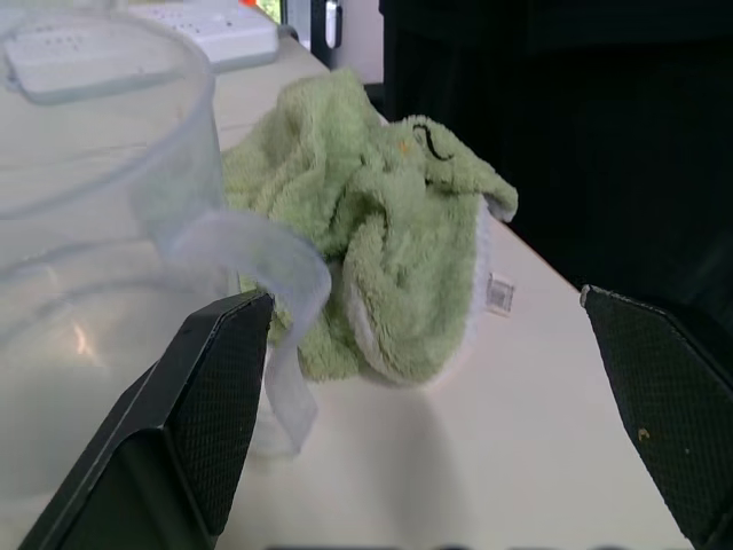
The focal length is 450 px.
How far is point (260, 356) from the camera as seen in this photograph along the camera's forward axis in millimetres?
92

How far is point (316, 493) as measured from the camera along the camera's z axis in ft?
0.45

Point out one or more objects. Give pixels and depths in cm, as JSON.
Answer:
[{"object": "green cloth", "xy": [377, 240], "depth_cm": 16.1}]

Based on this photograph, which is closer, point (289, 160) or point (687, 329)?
point (687, 329)

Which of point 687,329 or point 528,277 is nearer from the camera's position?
point 687,329

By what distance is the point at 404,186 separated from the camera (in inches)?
6.80

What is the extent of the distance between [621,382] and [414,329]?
3.32 inches

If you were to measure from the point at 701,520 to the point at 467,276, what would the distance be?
0.12 m

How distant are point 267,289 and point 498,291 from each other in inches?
4.74

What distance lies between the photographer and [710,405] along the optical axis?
0.211 feet

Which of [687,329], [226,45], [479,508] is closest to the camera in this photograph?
[687,329]

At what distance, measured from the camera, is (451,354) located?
16.9cm

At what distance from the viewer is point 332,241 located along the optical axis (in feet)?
0.56

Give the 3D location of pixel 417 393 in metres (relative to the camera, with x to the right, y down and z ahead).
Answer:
(0.021, 0.044, 0.165)

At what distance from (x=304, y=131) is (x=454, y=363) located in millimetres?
104

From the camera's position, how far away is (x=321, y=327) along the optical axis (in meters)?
0.16

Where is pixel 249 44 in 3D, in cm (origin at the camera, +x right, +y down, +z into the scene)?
(-9.1, -18.7, 36.6)

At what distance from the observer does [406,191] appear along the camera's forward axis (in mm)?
173
